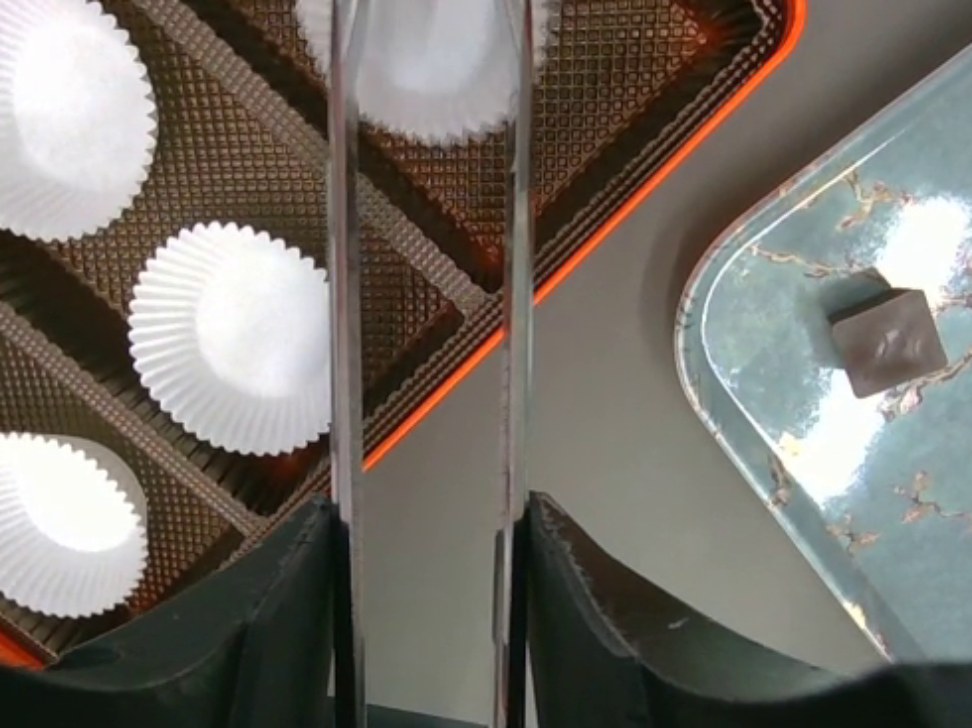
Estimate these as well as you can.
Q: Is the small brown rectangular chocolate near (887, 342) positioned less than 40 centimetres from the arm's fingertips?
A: yep
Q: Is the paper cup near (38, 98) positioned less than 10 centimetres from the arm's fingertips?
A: nope
